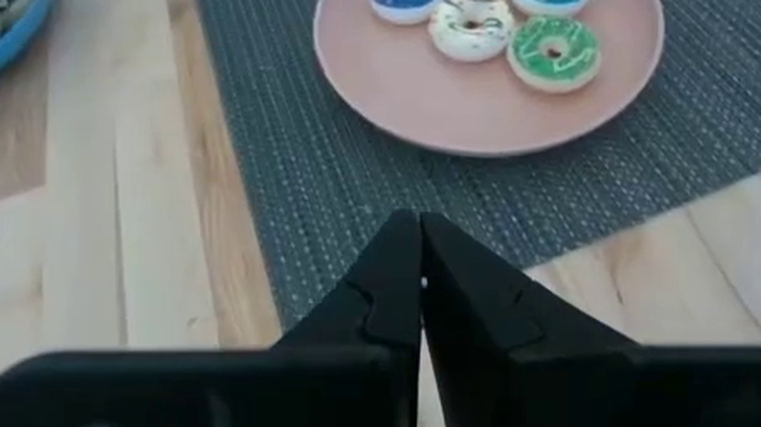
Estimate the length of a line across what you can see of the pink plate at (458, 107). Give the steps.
True size ≈ 19.4 cm
Edges: (314, 30), (663, 30)
Size in the image = 663 − 314 = 349 px
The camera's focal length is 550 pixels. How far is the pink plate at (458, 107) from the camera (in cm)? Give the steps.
Distance = focal length × true size / size in the image = 550 × 19.4 / 349 = 30.6 cm
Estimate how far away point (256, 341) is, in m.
0.26
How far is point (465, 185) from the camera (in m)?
0.29
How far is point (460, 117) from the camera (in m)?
0.30
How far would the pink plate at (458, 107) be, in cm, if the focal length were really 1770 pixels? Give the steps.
Distance = focal length × true size / size in the image = 1770 × 19.4 / 349 = 98.4 cm
